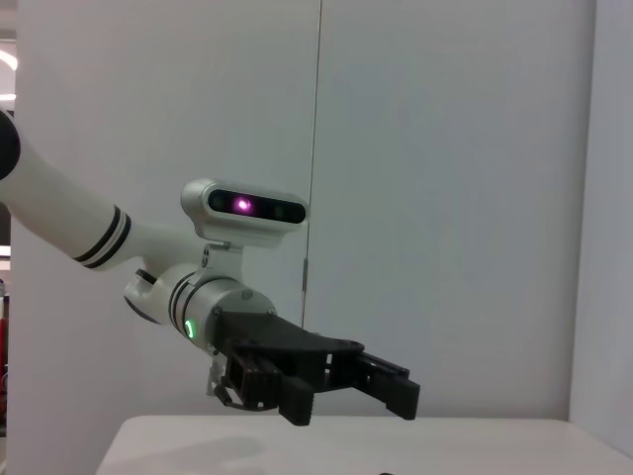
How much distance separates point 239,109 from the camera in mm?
731

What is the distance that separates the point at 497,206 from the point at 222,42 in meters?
0.40

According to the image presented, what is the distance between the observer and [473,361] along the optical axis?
80.1 centimetres

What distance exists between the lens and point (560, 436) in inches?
29.48

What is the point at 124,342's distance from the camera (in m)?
0.76

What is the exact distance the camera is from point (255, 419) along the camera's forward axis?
2.403 feet

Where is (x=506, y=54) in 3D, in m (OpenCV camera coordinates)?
(0.232, -0.233, 0.762)

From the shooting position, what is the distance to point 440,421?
778mm

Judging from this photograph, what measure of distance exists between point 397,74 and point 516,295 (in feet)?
1.07

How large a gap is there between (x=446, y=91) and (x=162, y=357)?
49.1cm

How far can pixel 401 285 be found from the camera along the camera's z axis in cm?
78.2

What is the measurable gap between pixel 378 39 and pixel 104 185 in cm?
38.1

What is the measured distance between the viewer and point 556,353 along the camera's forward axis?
80.7 cm

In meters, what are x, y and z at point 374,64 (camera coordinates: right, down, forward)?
(0.063, -0.216, 0.743)

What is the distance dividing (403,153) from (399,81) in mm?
89

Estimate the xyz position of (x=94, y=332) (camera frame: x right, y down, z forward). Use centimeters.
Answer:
(-28.5, 11.6, 75.2)

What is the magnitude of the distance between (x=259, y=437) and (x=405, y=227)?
313 millimetres

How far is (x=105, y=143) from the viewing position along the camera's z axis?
0.73 m
